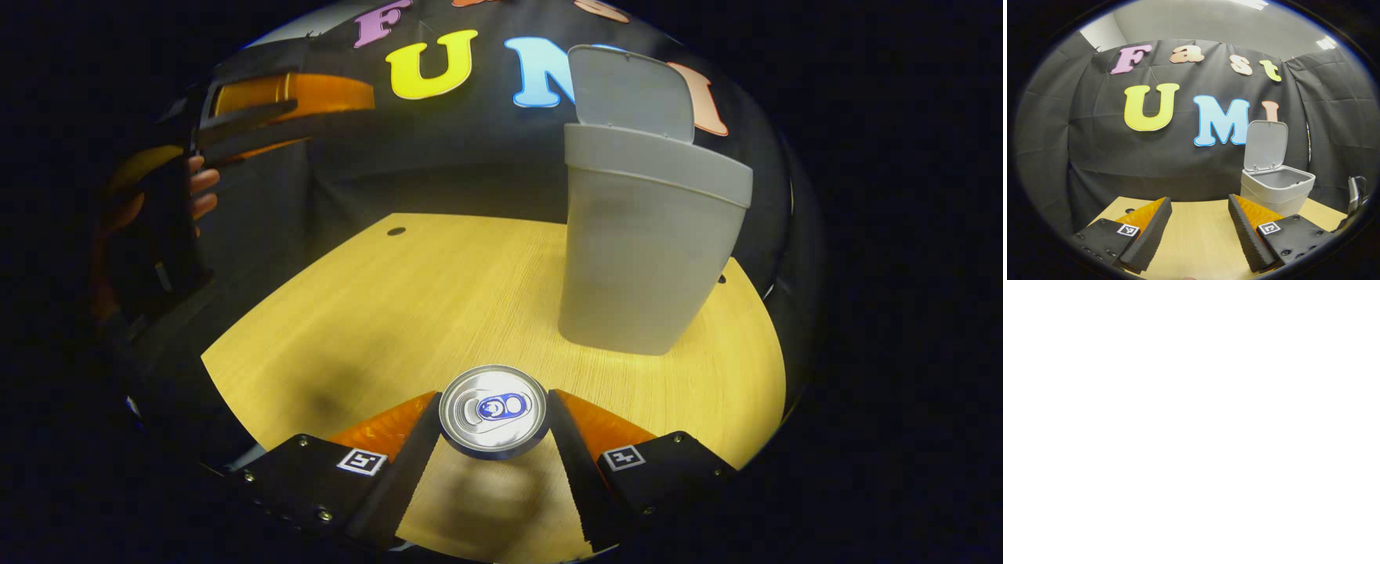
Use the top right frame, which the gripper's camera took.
Question: how far away is the bin near (x=1277, y=188) from the camera in this shot
(Unit: centimeters)
Answer: roughly 22.1 cm

Question: how far away is the spot at (x=1176, y=62) from the camera in this shot
(Unit: centimeters)
Answer: roughly 65.0 cm

Question: how far away is the spot at (x=1260, y=150) from the camera in this shot
(Unit: centimeters)
Answer: roughly 39.0 cm

Question: how far away is the spot at (x=1095, y=168) from the camera in this shot
(Unit: centimeters)
Answer: roughly 57.9 cm

Question: how far away is the spot at (x=1206, y=145) from the camera in this shot
(Unit: centimeters)
Answer: roughly 65.1 cm

Question: how far away is the spot at (x=1140, y=58) from the camera in this shot
(Unit: centimeters)
Answer: roughly 63.0 cm

Question: how far between the bin near (x=1277, y=188) and the spot at (x=1176, y=62)
(Unit: centimeters)
Answer: roughly 86.9 cm

Question: How far is the spot at (x=1260, y=150) located from the spot at (x=1095, y=168)? (Unit: centimeters)
Answer: roughly 88.1 cm

